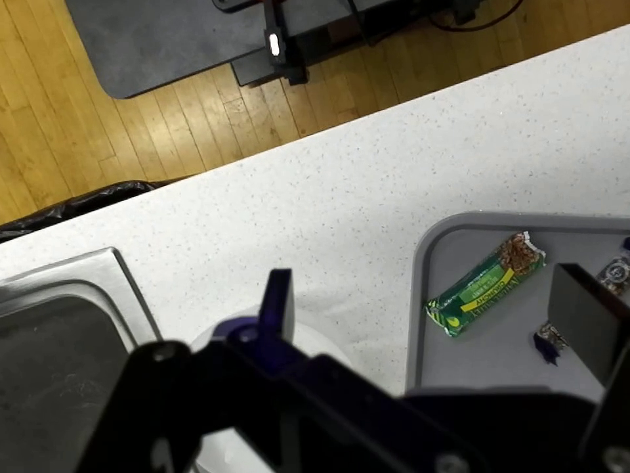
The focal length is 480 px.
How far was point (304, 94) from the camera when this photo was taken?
136.2 cm

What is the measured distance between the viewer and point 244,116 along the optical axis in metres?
1.391

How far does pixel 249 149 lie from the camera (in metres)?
1.415

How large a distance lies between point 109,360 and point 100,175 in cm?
98.3

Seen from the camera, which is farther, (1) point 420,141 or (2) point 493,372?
(2) point 493,372

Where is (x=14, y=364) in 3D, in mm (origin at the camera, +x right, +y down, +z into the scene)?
(-440, 187, 722)

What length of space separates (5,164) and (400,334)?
1.425 m

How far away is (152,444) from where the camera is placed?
0.082 metres

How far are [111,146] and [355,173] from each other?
1151mm

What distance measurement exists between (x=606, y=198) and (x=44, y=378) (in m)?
0.783

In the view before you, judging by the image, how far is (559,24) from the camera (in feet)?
4.139

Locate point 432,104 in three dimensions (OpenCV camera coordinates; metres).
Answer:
(0.120, -0.134, 0.483)

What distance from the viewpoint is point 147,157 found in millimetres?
1442

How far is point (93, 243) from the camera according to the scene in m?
0.554

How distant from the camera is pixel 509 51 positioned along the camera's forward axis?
1.289 meters

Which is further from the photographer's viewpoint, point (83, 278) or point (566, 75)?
point (83, 278)
